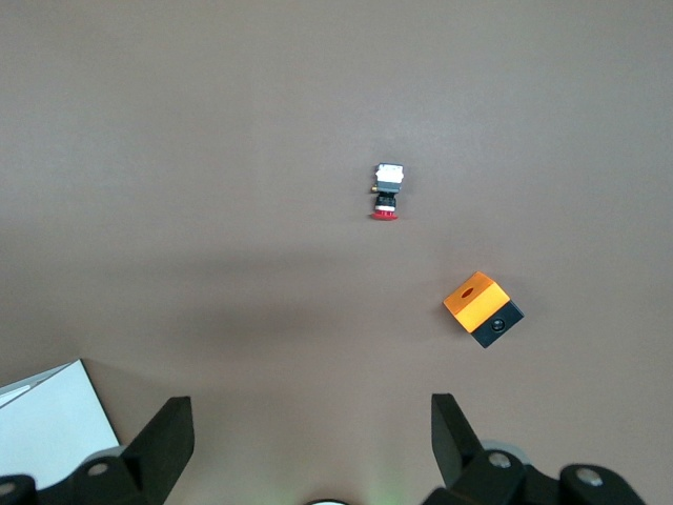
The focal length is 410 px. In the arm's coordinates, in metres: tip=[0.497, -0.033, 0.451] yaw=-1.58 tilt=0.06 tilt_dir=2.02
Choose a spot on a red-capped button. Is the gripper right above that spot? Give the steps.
Red-capped button: pixel (386, 195)
Spot straight below the gripper: (345, 250)
Gap right in the picture ≈ 0.060 m
Gap up in the picture ≈ 0.082 m
Picture right, in the arm's axes = (cos(yaw), sin(yaw)) = (cos(-1.58), sin(-1.58)) = (-0.009, -1.000)
Picture up, in the arm's axes = (-sin(yaw), cos(yaw)) = (1.000, -0.009)
Move = gap right × picture right + gap up × picture up = 0.060 × (-0.009, -1.000) + 0.082 × (1.000, -0.009) = (0.081, -0.061) m
New position = tip + move = (0.497, -0.033) + (0.081, -0.061) = (0.578, -0.094) m
Distance to move = √(0.081² + (-0.061)²) = 0.101 m
Lined up (within 0.02 m)? 0.101 ≥ 0.02, so no
